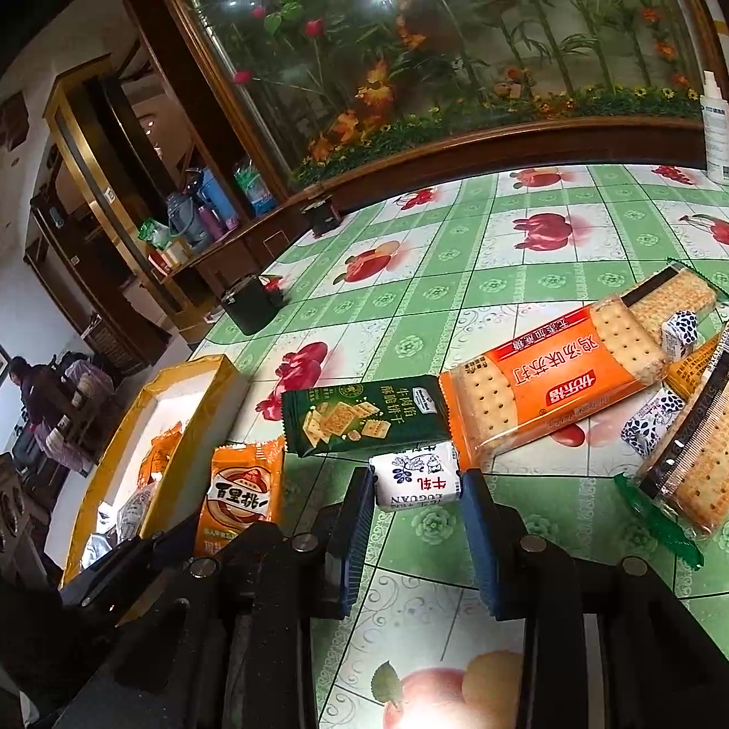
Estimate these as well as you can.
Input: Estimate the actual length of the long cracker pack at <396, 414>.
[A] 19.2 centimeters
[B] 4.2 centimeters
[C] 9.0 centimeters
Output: C
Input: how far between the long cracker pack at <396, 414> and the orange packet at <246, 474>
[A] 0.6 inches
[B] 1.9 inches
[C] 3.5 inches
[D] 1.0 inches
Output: C
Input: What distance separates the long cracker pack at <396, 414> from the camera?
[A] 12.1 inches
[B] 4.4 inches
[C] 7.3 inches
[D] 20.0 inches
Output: C
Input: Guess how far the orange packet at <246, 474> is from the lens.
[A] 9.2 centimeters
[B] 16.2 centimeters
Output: B
